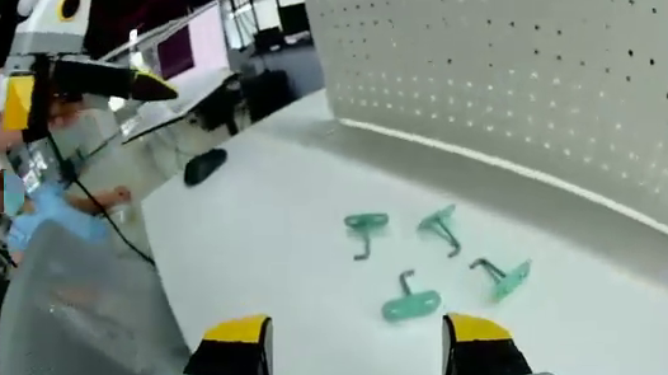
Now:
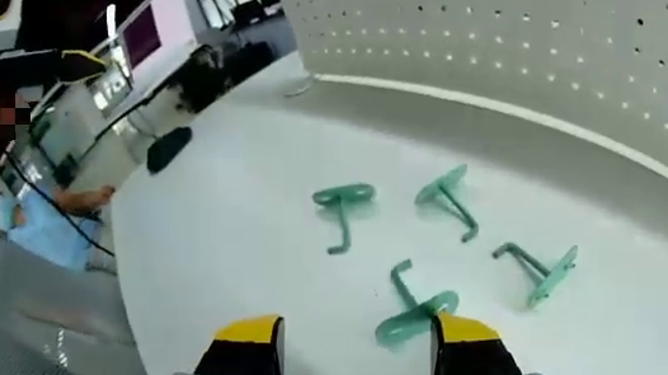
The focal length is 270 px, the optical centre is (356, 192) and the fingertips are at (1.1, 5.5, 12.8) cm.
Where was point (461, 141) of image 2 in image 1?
[462, 189]
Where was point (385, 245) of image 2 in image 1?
[394, 256]
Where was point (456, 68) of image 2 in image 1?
[459, 128]
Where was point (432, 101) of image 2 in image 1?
[438, 152]
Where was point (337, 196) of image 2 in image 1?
[362, 220]
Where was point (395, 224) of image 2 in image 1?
[402, 242]
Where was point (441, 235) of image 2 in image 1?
[434, 252]
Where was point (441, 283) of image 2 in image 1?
[429, 285]
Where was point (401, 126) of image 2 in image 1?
[412, 171]
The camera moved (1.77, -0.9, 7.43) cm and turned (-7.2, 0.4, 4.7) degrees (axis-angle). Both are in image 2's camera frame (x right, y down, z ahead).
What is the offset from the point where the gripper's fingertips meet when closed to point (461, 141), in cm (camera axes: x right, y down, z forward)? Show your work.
Match in image 1: (462, 189)
Lens distortion: small
With the camera's turn undone = (462, 189) rotated by (7.2, -0.4, -4.7) degrees = (459, 146)
Shift in y = 146 - 141 = 5 px, too small to triangulate
Estimated depth: about 21.8 cm
Right of the camera: about 9.1 cm
Down from the camera: about -4.4 cm
From the fingertips = (right, down, depth) - fingertips = (9.1, -4.4, 21.8) - (1.1, 5.5, 12.8) = (8.0, -9.9, 9.0) cm
Between the fingers? no
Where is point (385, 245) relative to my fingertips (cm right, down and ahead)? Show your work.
Match in image 1: (394, 256)
Lens distortion: small
With the camera's turn undone = (394, 256) rotated by (7.2, -0.4, -4.7) degrees = (395, 218)
Shift in y = 218 - 245 = -27 px
Pixels from centre = 218 - 192 = 26 px
Depth = (focal length * move down - pixels from centre * move ahead) / shift = (270 * (-0.9) - 26 * 7.43) / (-27) = (-243 - 193.18) / (-27) = -436.18 / (-27) = 16.2 cm
Right of the camera = (x - centre x) * depth / focal length = (385 - 356) * 16.2 / 270 = 1.7 cm
Down from the camera = (y - centre y) * depth / focal length = (245 - 192) * 16.2 / 270 = 3.2 cm
From the fingertips = (right, down, depth) - fingertips = (1.7, 3.2, 16.2) - (1.1, 5.5, 12.8) = (0.6, -2.3, 3.4) cm
Between the fingers? no
